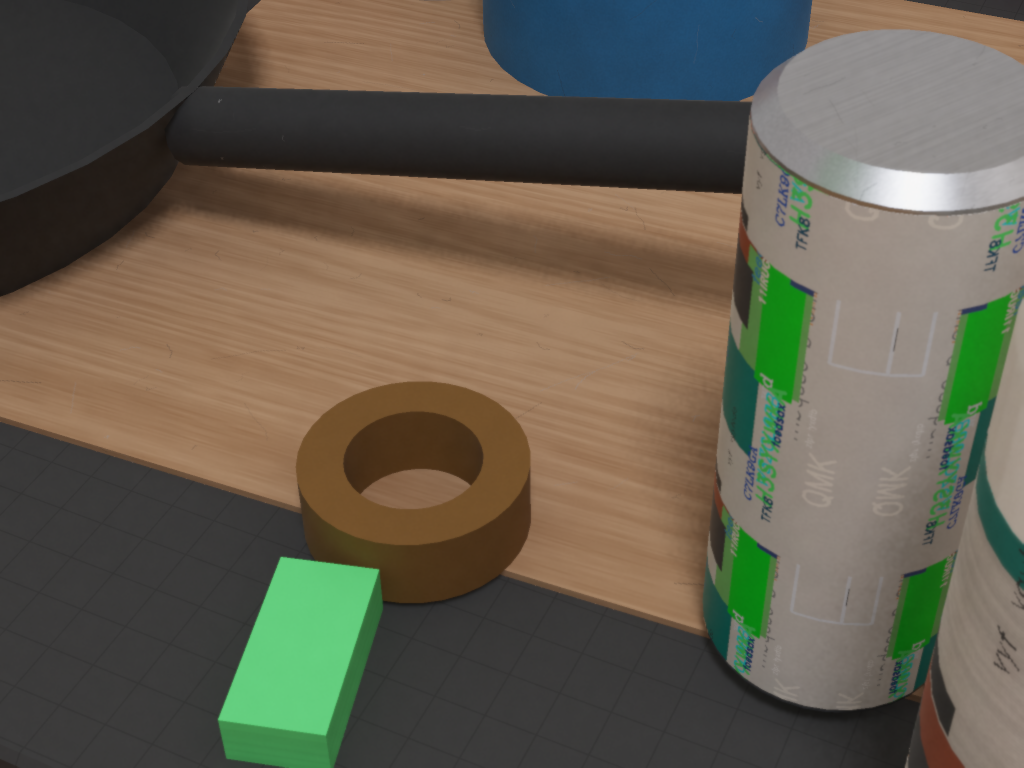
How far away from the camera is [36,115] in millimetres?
510

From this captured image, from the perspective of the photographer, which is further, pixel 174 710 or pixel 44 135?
pixel 44 135

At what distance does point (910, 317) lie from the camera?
26.5 centimetres

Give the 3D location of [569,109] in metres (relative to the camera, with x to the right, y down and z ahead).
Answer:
(0.014, -0.067, 0.395)

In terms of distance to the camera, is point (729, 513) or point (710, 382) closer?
point (729, 513)

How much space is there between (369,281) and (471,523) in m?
0.117

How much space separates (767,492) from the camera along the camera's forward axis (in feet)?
0.996

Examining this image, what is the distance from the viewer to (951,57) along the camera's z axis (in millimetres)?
277

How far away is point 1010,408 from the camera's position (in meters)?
0.220

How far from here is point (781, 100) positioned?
0.878 feet

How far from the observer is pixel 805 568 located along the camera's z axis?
1.014 ft

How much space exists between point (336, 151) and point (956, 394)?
0.649 feet

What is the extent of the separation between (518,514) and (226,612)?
2.72 inches

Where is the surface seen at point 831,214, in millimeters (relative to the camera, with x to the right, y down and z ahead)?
(51, -27, 257)

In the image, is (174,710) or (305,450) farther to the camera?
(305,450)

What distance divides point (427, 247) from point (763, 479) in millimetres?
184

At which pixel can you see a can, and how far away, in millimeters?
(862, 358), 272 millimeters

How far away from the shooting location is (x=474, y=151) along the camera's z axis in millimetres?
404
